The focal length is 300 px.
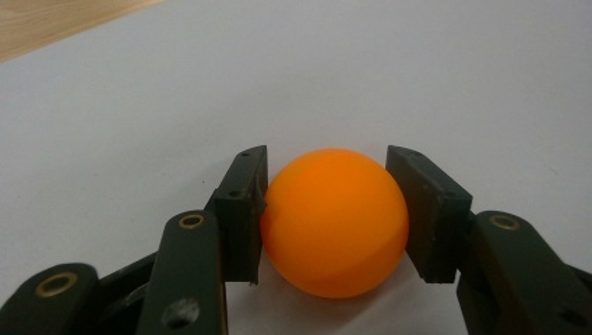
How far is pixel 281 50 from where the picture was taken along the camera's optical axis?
151mm

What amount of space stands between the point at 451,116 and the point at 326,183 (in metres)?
0.088

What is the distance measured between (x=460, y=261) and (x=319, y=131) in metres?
0.074

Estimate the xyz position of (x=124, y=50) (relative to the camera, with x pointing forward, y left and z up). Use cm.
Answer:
(15.3, 8.7, 6.0)

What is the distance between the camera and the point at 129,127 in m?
0.130

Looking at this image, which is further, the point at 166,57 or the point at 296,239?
the point at 166,57

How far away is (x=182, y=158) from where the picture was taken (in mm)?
122

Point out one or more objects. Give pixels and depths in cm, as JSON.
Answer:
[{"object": "white tabletop", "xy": [418, 84], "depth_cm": 13.9}, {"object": "orange ball", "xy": [333, 224], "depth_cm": 6.8}]

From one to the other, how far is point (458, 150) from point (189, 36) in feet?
0.461

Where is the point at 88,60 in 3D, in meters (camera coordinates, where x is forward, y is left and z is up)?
(0.150, 0.104, 0.054)

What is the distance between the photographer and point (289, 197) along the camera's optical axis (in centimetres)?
7.2

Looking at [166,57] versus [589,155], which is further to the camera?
[166,57]

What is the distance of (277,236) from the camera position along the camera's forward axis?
0.072m

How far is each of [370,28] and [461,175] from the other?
0.090 metres

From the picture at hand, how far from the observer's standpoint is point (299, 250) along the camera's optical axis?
0.070 metres

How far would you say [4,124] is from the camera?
5.22 inches

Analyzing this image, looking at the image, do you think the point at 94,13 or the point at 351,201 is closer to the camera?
the point at 351,201

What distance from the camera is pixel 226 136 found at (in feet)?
0.417
